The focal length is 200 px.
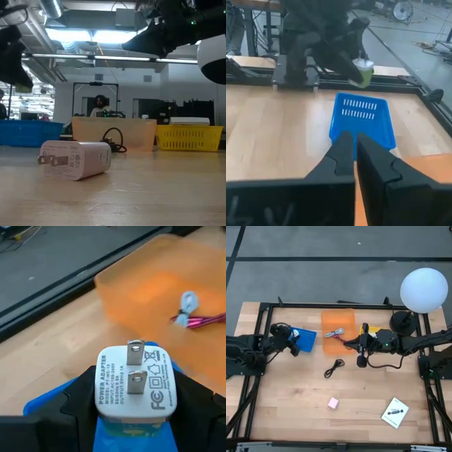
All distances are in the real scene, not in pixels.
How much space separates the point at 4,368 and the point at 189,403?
0.863ft

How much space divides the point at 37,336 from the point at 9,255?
248.9 cm

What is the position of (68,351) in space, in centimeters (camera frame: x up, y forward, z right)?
(-1.7, 28.7, -6.4)

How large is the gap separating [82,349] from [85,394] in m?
0.219

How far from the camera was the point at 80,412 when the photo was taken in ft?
0.198

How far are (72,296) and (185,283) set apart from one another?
0.691ft

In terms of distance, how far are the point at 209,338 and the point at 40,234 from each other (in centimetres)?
293.5

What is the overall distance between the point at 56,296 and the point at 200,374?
258mm

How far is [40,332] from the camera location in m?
0.311

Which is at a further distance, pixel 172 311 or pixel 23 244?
pixel 23 244

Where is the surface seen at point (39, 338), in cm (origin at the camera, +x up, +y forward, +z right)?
(0.1, 30.5, -11.2)

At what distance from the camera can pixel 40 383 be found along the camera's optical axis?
10.01 inches

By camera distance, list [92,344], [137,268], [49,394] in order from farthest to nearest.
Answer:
[137,268], [92,344], [49,394]

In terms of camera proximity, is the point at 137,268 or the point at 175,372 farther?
the point at 137,268

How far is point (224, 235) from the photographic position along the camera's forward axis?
50.2cm

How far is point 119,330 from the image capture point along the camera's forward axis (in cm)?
31.4

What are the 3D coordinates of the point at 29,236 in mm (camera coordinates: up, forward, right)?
(1349, 2640, -1103)

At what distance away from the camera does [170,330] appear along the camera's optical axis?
0.246 metres

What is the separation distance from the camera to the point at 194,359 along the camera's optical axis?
0.831 feet

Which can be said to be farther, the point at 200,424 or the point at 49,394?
the point at 49,394

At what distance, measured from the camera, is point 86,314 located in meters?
0.338

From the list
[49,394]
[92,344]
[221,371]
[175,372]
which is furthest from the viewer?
[92,344]

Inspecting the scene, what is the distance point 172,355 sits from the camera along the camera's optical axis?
0.281 metres
